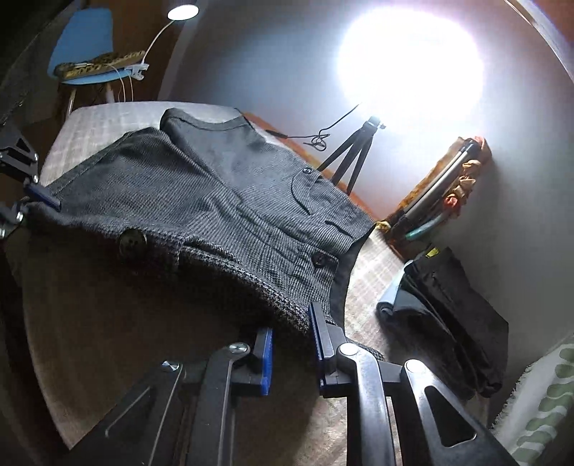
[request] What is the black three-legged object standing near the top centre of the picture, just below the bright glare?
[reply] It is a small black tripod.
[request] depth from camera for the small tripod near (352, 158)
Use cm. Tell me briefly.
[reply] Around 40.6 centimeters.
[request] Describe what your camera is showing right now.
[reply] A dark grey buttoned garment is spread over a light-coloured table, held up near your blue-tipped gripper, with a small tripod, a dark cloth and other items around it and a bright glare on the wall behind.
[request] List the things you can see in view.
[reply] Dark grey garment, table, small tripod, dark folded cloth, lit lamp, blue chair, robot grippers, leafy-patterned fabric
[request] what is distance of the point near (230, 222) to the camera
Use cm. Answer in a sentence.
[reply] The camera is 22.1 centimeters from the point near (230, 222).
